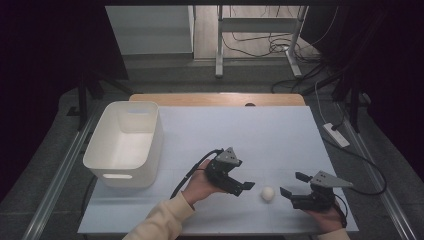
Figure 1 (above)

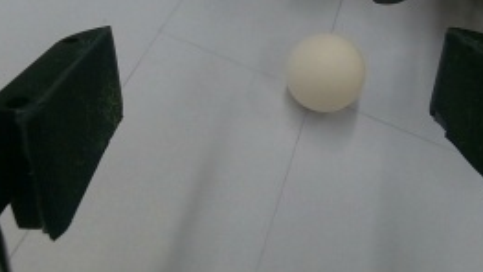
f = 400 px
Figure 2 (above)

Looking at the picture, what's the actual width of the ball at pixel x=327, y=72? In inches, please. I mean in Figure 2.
1.5 inches
